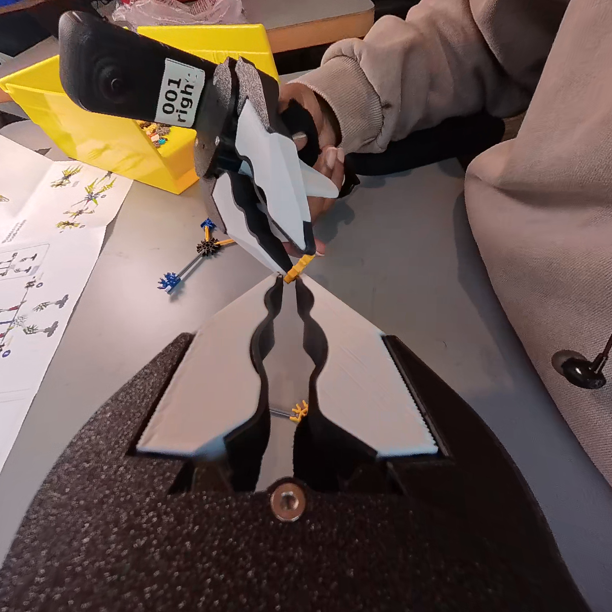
the spot at pixel column 494, row 165 depth (mm): 225
lens-to-grey table at column 382, row 260 distance (mm): 256
camera-to-yellow bin at column 108, row 131 distance (mm): 311
the beige sleeve at column 441, row 65 distance from viewpoint (mm): 281
the instruction sheet at column 10, row 260 observed depth (mm): 317
the small orange-yellow snowflake-shaped connector at column 300, row 263 depth (from camera) (mm): 148
proximity winner the spot at pixel column 595, row 302 vs the spot at pixel column 267, row 295: spot at pixel column 267, row 295
